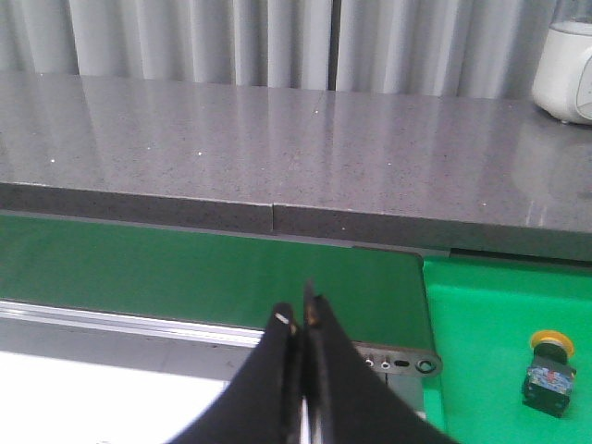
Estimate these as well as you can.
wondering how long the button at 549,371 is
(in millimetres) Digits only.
83

